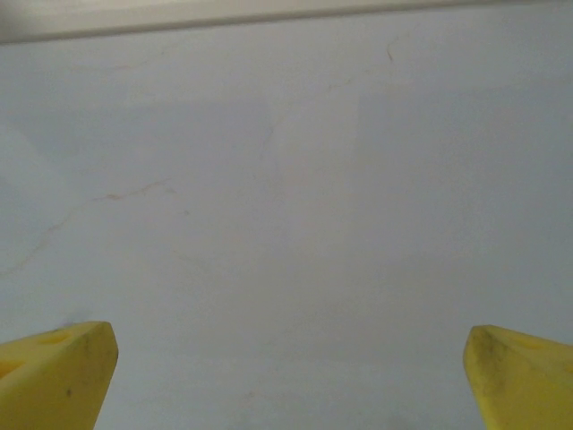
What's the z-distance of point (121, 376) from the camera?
17.1 cm

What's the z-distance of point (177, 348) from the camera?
17.7 cm

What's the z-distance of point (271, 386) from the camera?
16.2 cm

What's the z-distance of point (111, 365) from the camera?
9.4 cm

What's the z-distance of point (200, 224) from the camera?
22.1 cm

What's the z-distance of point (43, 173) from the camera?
26.6 cm

